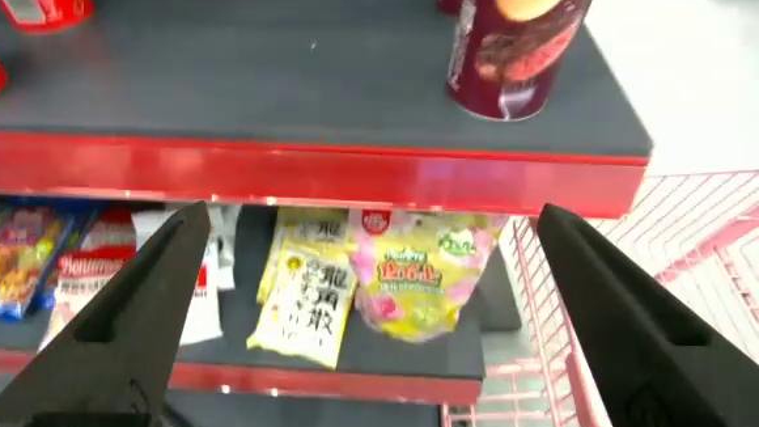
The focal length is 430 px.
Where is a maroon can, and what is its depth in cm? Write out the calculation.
Position in the image: (516, 29)
Edges: (455, 42), (559, 60)
Size in pixels = √((559 − 455)² + (60 − 42)²) = 106 px
Actual size ≈ 5.8 cm
Depth = focal length × actual size / size in pixels = 430 × 5.8 / 106 = 23.5 cm
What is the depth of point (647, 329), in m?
0.078
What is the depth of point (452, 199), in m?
0.269
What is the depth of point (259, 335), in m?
0.609
